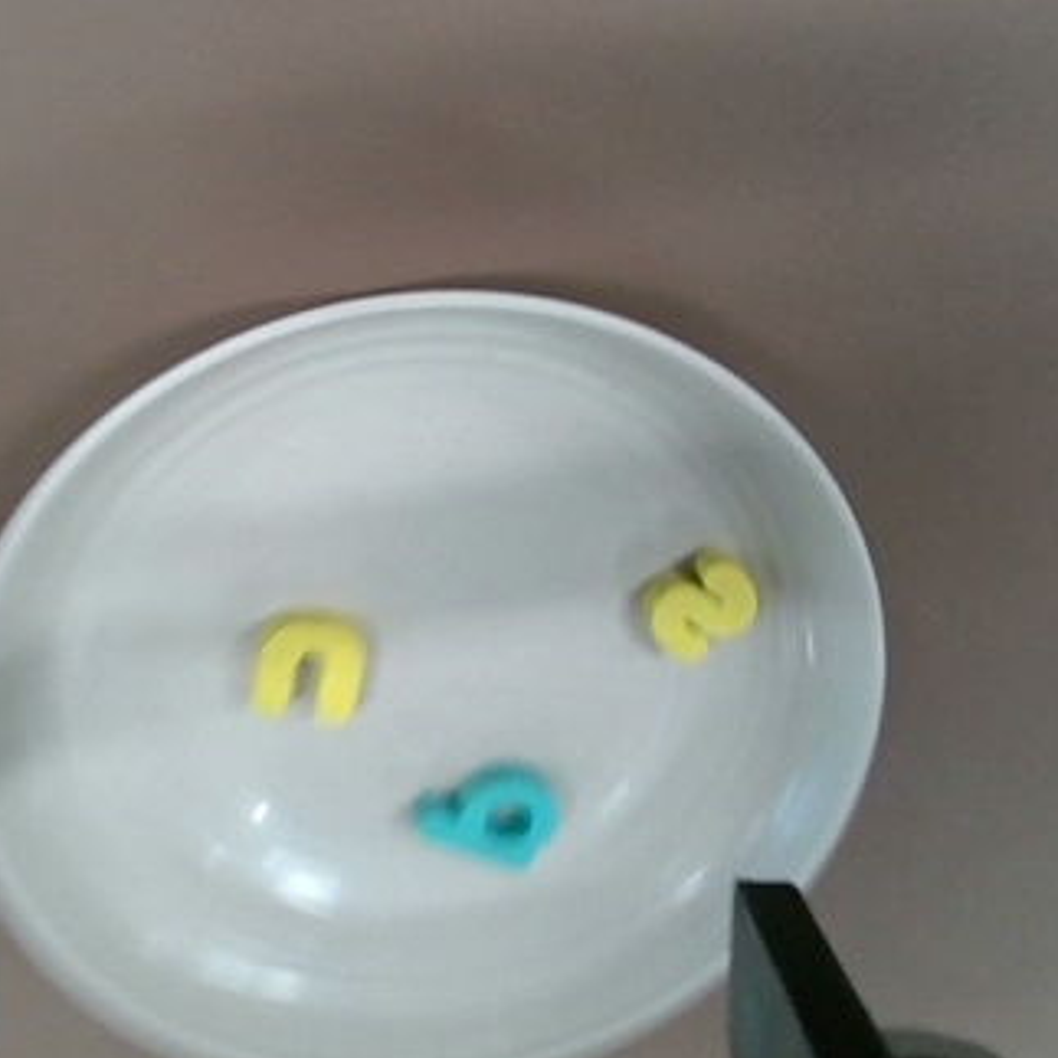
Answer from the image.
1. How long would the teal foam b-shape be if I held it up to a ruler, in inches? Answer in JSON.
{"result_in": 1.4}
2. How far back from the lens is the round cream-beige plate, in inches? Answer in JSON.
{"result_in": 10.6}
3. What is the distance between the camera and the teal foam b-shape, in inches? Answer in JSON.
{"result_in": 12.0}
